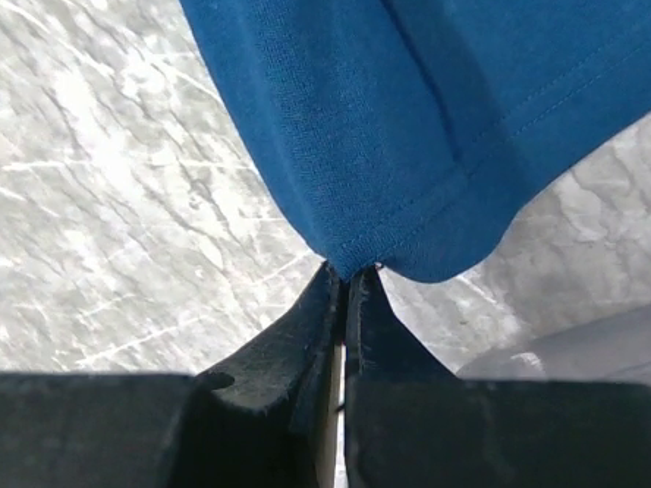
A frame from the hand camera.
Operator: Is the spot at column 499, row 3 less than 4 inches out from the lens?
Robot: no
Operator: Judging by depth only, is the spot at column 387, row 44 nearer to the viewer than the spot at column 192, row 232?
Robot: yes
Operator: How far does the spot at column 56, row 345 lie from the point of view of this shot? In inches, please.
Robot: 11.9
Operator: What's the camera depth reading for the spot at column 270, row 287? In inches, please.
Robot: 9.5
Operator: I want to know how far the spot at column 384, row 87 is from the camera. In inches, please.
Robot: 6.5
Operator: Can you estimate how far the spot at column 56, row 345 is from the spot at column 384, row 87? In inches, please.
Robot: 8.9
